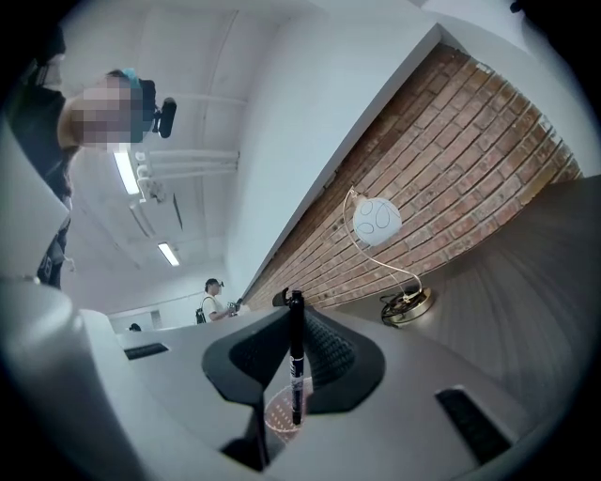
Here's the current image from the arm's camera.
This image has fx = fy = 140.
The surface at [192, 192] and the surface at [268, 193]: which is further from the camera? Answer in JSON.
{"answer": "surface at [192, 192]"}
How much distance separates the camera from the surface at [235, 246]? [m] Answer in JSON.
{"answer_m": 2.64}
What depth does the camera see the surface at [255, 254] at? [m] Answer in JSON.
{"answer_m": 1.71}
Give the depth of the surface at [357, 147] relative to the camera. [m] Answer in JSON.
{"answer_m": 0.64}
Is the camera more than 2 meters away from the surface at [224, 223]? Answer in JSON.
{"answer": true}
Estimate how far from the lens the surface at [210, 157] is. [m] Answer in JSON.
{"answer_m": 1.54}
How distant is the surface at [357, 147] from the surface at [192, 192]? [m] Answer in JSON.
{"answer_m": 2.73}
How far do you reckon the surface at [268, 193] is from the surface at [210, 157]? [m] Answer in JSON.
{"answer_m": 1.18}
